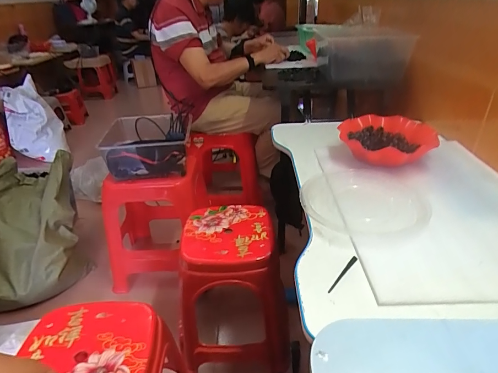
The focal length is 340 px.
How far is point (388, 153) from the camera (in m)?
0.78
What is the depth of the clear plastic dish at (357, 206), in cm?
66.0
